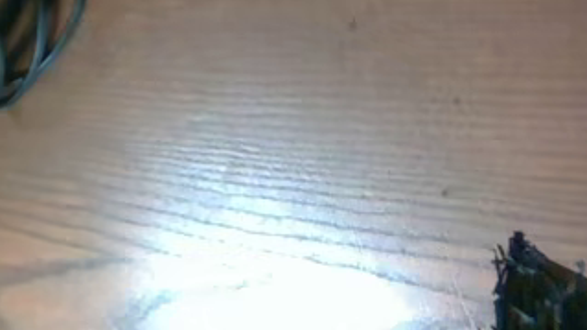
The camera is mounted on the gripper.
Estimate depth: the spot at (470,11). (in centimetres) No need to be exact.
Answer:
26 cm
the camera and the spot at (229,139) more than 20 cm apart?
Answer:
yes
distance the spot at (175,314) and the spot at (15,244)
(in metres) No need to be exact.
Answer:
0.10 m
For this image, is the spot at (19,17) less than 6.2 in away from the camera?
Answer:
no
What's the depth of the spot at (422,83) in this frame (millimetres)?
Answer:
270 mm
